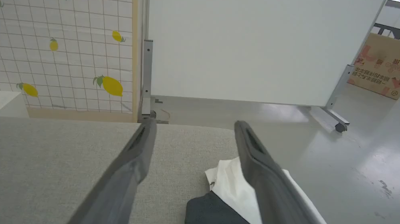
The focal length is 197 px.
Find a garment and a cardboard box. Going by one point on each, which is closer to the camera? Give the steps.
Garment: pixel (229, 191), depth ≈ 24.5 cm
Cardboard box: pixel (388, 66), depth ≈ 168.8 cm
Comparison: 24.5 < 168.8
Closer: garment
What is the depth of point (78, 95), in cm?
84.4
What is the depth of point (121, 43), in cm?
74.9
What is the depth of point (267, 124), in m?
1.141
